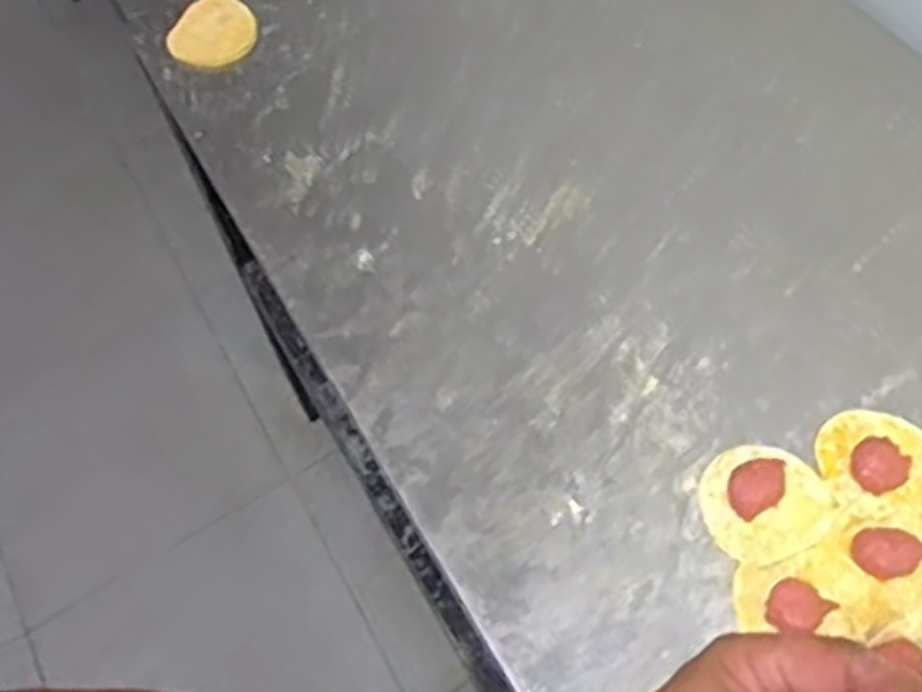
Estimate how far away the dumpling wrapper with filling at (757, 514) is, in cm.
65.3
